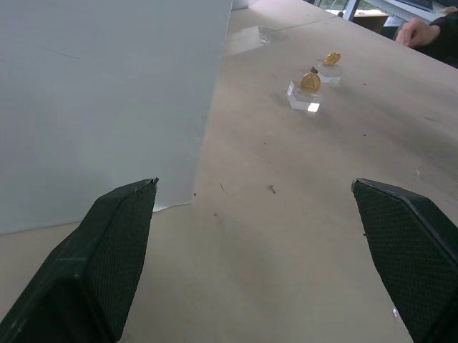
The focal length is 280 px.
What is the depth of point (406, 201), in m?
0.074
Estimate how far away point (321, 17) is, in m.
0.591
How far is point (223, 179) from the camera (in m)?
0.212
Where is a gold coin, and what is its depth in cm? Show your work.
Location: (310, 82)
Endpoints: (300, 81), (320, 81)
Span in the image = 320 - 300 = 20 px
Actual span ≈ 2.1 cm
Distance = focal length × actual span / span in the image = 280 × 2.1 / 20 = 29.4 cm
